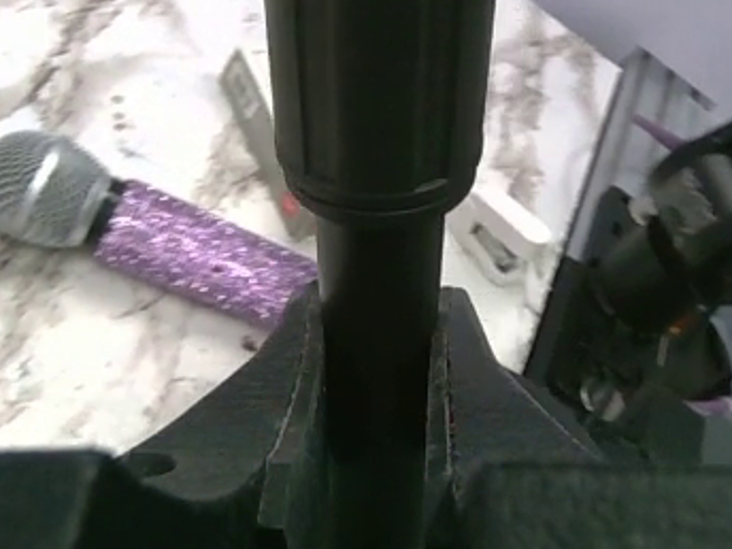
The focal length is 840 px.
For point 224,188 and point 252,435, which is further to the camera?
point 224,188

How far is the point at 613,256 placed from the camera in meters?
0.529

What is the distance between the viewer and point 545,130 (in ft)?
2.049

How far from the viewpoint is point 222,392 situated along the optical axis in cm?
9.8

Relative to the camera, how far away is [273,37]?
0.284 feet

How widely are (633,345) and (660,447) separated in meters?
0.066

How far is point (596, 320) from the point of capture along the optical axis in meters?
0.528

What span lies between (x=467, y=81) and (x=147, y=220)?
0.312 metres

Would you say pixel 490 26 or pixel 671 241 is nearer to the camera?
pixel 490 26

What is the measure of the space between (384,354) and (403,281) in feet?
0.041

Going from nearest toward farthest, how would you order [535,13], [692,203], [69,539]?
[69,539] < [692,203] < [535,13]

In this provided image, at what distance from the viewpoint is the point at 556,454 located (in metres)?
0.078

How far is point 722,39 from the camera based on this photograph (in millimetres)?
706

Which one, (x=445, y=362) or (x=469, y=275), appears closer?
(x=445, y=362)

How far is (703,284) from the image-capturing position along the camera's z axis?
18.17 inches

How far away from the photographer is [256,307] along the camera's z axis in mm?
403

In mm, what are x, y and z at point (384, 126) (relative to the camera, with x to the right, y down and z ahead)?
(2, -16, 87)

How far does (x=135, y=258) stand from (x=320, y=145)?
30.7cm

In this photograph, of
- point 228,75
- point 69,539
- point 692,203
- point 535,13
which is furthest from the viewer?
point 535,13

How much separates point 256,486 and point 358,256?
4.0cm

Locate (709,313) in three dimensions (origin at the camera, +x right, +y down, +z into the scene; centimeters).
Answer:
(25.2, 2.9, 59.8)

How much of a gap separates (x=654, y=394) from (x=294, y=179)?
1.550ft

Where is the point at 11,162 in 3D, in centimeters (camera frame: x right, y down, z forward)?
(-14.8, -4.7, 35.7)
